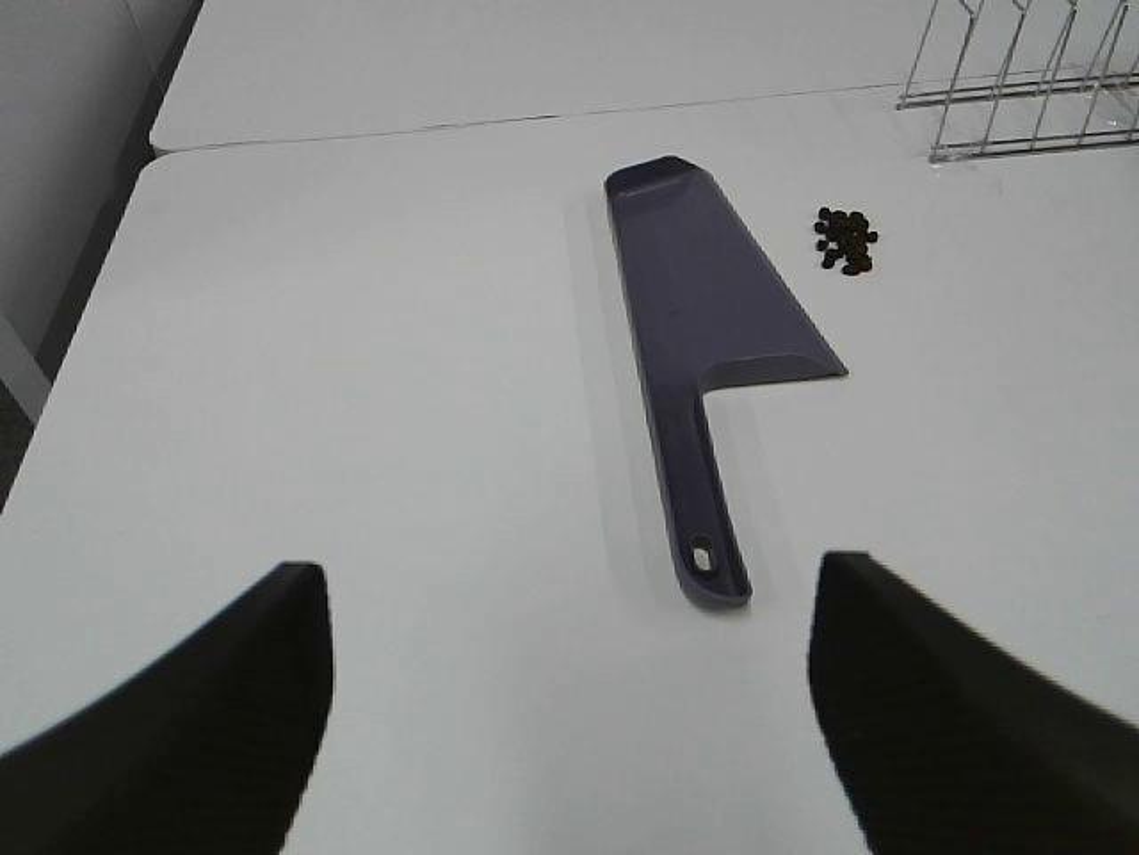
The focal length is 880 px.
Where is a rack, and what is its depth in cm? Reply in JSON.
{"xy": [1033, 91], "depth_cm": 65.7}
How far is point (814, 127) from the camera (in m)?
0.644
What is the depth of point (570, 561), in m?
0.411
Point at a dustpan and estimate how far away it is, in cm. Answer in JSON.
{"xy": [703, 303], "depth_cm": 52.3}
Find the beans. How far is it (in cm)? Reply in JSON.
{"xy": [849, 241], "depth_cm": 55.5}
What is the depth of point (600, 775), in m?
0.345
